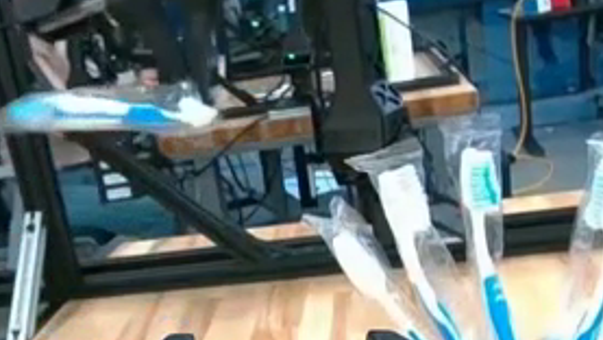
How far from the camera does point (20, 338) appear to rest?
0.663 m

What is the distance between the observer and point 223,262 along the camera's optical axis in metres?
0.763

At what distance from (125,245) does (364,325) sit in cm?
42.2

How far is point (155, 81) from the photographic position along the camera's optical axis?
44.6 centimetres

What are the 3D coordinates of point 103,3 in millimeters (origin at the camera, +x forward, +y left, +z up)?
(430, 120, 100)

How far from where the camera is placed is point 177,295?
73.6 cm

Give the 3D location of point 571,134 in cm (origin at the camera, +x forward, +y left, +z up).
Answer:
(446.7, -159.2, 20.0)

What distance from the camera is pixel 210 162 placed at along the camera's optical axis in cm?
178.1

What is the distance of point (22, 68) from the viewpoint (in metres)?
0.702

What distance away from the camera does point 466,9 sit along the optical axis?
458.0cm

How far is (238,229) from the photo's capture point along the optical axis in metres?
0.737

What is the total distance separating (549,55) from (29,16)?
14.687 feet

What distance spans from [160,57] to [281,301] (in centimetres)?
32.4

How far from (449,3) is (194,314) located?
4.187 m

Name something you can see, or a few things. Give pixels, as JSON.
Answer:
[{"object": "toothbrush", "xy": [109, 110]}]
